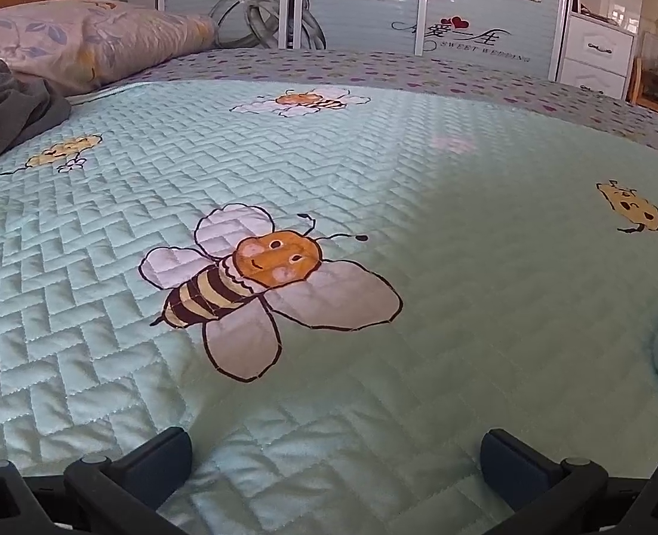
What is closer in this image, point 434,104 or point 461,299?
point 461,299

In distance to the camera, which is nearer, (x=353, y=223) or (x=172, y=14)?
(x=353, y=223)

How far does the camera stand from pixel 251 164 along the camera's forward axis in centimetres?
35.7

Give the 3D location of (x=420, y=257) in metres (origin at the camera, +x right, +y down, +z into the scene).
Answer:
(0.050, -0.006, 0.241)

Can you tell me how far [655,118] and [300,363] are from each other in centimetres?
144.0

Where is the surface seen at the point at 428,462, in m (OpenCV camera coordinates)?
(0.033, 0.063, 0.133)

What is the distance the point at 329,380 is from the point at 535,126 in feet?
1.77

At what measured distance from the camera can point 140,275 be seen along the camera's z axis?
0.22 meters

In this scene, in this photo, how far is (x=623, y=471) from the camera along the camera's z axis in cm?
12.5

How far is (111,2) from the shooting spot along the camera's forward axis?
3.254 ft

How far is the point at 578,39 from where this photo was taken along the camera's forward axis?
181.5 centimetres

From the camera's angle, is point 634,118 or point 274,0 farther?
point 274,0

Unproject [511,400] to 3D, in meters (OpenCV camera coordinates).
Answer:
(0.070, 0.049, 0.156)

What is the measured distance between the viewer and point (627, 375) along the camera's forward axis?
16.6 cm

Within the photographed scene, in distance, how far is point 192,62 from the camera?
109.7 cm

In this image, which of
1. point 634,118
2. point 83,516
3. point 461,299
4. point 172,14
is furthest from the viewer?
point 172,14

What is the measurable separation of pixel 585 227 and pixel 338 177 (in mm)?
189

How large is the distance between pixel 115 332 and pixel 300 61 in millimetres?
995

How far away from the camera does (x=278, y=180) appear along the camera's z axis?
0.33 m

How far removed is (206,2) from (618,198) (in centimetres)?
235.1

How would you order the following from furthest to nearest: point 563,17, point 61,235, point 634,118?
point 563,17 → point 634,118 → point 61,235

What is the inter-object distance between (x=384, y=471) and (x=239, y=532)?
0.05 m

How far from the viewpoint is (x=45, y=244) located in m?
0.26
